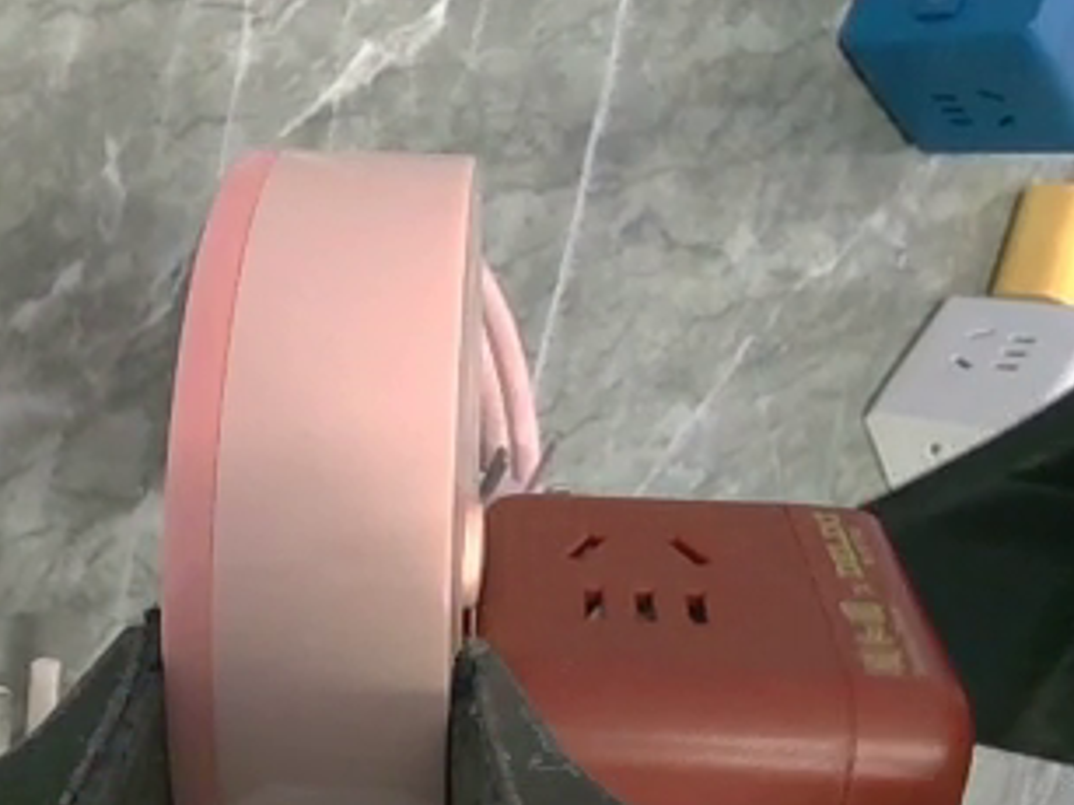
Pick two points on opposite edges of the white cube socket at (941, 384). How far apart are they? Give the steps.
Physical span ≈ 7.2 cm
Opposite edges: (869, 428), (1070, 308)
Span in the image = √((1070 − 869)² + (428 − 308)²) = 234 px
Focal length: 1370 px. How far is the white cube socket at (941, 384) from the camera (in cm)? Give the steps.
Distance = focal length × physical span / span in the image = 1370 × 7.2 / 234 = 42.2 cm
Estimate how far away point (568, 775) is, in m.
0.103
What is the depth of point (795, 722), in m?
0.155
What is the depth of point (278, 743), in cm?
13.5
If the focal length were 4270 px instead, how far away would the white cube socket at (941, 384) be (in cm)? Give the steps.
Distance = focal length × physical span / span in the image = 4270 × 7.2 / 234 = 131.4 cm
